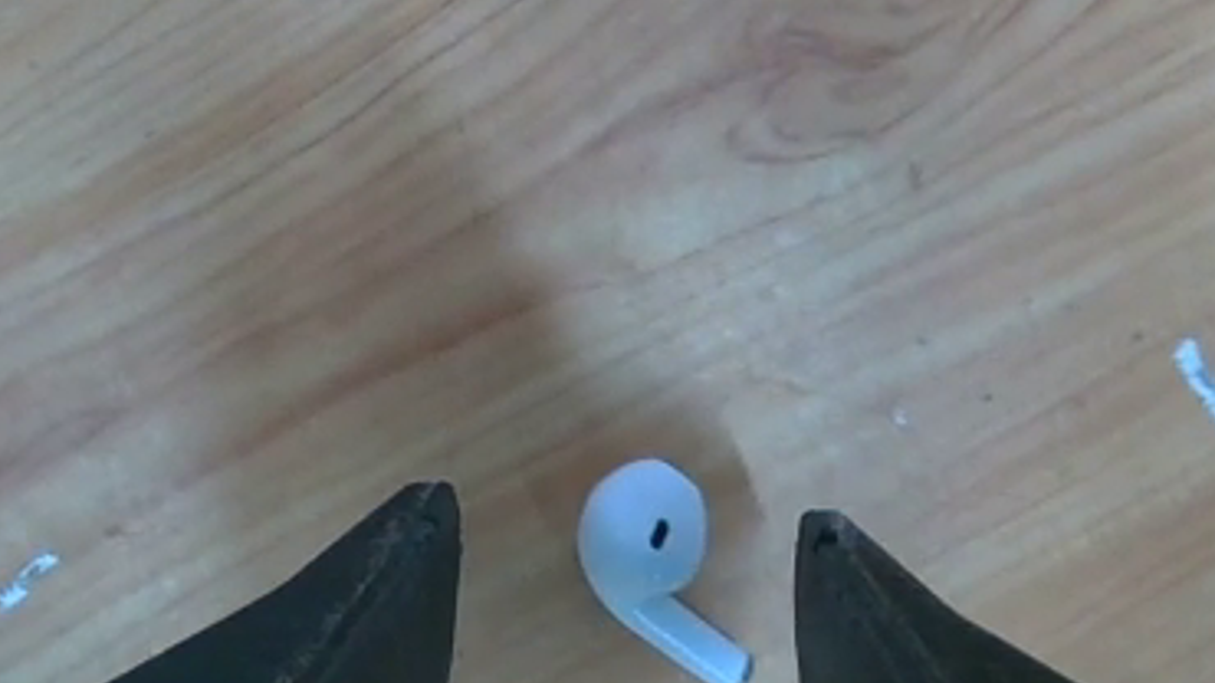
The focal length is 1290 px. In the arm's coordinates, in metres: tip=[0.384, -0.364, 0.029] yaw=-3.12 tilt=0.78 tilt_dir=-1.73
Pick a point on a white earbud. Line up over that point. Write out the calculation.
White earbud: at (645, 520)
Where the gripper would land: (611, 519)
Gap right in the picture ≈ 0.004 m
Gap up in the picture ≈ 0.000 m
Picture right, in the arm's axes = (cos(yaw), sin(yaw)) = (cos(-3.12), sin(-3.12)) = (-1.000, -0.022)
Picture up, in the arm's axes = (-sin(yaw), cos(yaw)) = (0.022, -1.000)
Move = gap right * picture right + gap up * picture up = 0.004 * (-1.000, -0.022) + 0.000 * (0.022, -1.000) = (-0.004, 0.000) m
Target = tip + move = (0.384, -0.364) + (-0.004, 0.000) = (0.380, -0.364) m
Length of the move = sqrt((-0.004)^2 + 0.000^2) = 0.004 m
Lined up to begin with (within 0.02 m)? 0.004 < 0.02, so yes
